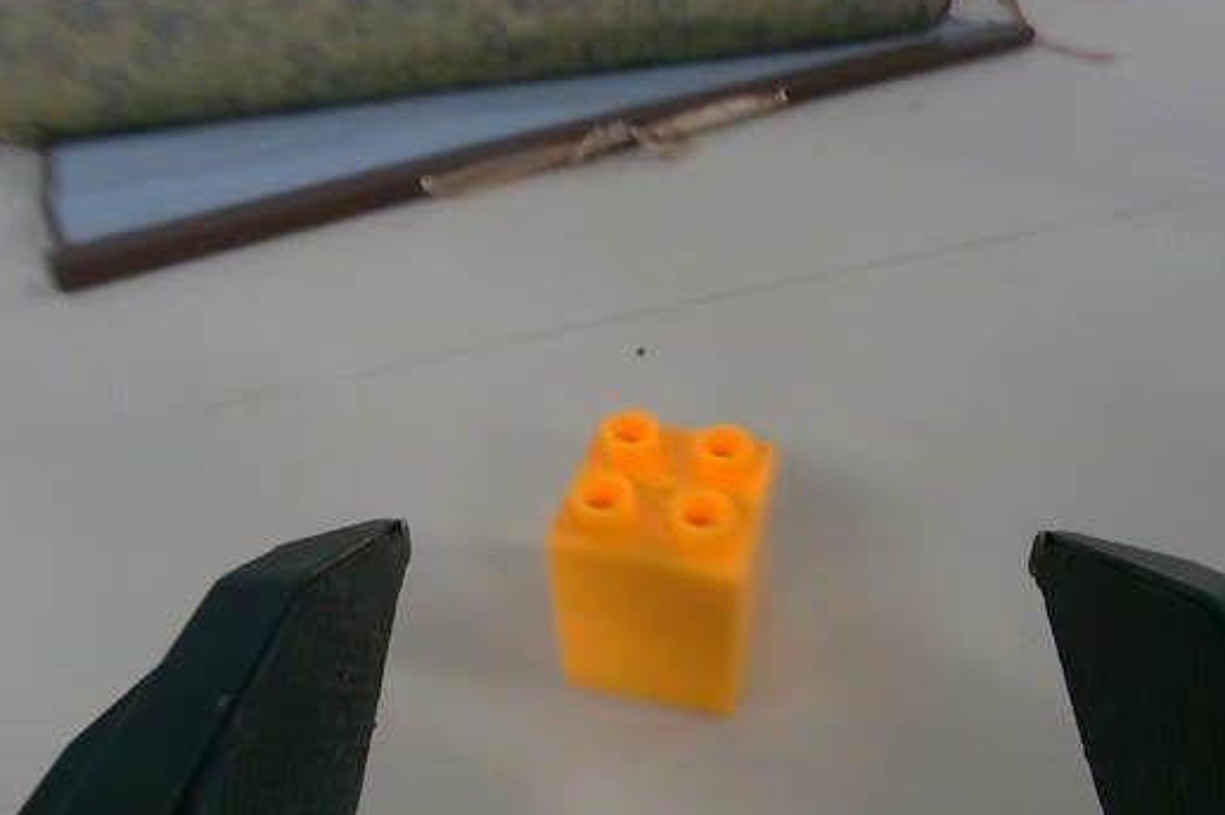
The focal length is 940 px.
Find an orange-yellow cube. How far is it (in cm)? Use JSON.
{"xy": [662, 550], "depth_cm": 13.8}
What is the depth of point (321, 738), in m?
0.074
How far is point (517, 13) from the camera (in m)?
0.343
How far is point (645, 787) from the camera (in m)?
0.142
